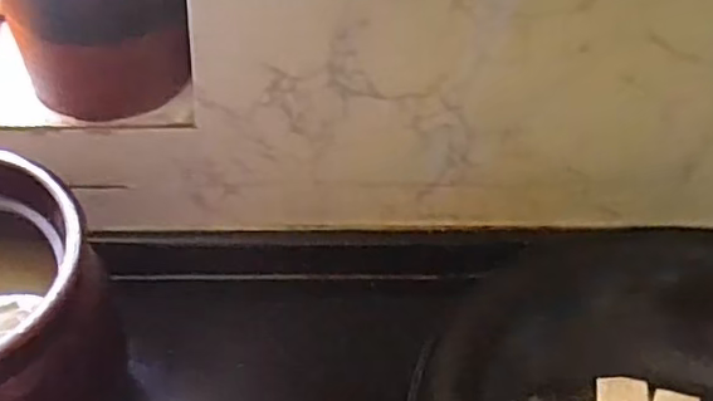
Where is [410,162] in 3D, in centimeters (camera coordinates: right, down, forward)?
(4.1, -3.1, 67.4)

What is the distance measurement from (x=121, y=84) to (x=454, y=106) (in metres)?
0.262

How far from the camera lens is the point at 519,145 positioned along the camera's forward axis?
678mm

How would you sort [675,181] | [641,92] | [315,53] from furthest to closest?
1. [675,181]
2. [641,92]
3. [315,53]

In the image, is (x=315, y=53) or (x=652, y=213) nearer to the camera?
(x=315, y=53)

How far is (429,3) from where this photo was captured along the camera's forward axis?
0.558m

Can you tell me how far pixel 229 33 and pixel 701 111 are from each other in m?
0.384

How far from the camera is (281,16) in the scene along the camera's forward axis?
554 mm

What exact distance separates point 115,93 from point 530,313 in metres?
0.355

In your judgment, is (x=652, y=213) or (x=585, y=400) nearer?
(x=585, y=400)

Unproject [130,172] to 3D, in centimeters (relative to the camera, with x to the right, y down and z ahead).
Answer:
(-19.6, -2.5, 64.4)

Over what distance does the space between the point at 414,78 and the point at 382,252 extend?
9.03 inches

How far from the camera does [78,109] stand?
604 millimetres

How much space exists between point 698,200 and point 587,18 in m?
0.266

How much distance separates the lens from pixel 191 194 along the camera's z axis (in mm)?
669

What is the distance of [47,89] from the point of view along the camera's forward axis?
0.598 meters

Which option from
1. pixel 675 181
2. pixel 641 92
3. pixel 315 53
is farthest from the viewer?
pixel 675 181

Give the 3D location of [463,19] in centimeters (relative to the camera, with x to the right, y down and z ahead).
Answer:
(7.0, -12.5, 57.3)

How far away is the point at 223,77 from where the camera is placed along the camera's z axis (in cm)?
58.4

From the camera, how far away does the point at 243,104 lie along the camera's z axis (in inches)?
23.84

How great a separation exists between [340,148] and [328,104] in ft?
0.167

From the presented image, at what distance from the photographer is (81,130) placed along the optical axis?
0.611 m

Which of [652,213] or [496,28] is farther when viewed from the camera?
[652,213]
